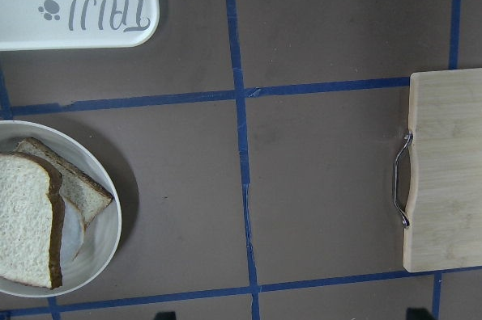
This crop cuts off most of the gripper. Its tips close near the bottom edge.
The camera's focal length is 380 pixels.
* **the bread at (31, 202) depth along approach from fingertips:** 21.6 cm
